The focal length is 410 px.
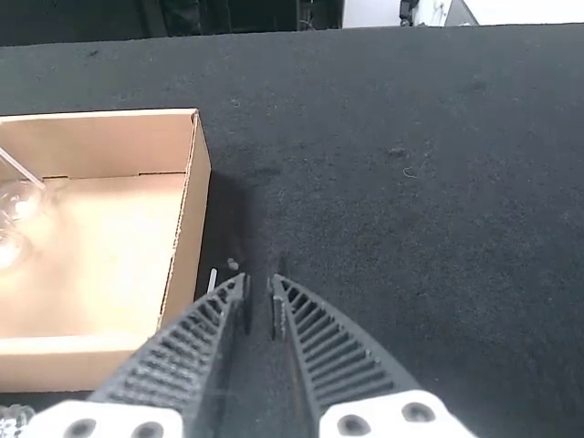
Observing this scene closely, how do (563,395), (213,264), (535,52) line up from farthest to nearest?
(535,52)
(213,264)
(563,395)

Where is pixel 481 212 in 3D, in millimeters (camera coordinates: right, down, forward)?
(136, -2, 289)

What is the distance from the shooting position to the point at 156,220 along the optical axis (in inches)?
12.22

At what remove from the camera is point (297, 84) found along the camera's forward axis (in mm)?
388

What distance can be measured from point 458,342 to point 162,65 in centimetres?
37.0

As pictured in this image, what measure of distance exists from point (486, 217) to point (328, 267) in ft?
0.382

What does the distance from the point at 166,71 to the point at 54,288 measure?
24.0cm

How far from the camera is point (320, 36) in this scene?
1.419 feet

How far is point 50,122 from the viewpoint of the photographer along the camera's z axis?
0.298 metres

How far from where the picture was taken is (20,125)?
0.299 metres

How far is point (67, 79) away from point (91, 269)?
23.8cm

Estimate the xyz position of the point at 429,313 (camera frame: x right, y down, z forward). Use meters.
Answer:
(0.086, 0.059, 0.249)

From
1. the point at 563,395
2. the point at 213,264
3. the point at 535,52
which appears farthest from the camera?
the point at 535,52

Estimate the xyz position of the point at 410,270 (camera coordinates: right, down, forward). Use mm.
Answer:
(80, 36, 267)

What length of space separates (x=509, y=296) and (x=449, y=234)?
0.173ft

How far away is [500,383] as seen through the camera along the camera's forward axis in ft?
0.733

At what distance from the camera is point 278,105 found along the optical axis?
0.372m

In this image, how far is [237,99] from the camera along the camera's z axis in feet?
1.251

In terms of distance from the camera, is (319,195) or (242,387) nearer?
(242,387)

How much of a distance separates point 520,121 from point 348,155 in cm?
14.6

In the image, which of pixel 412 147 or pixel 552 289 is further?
pixel 412 147

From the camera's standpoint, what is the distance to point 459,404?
0.222 m
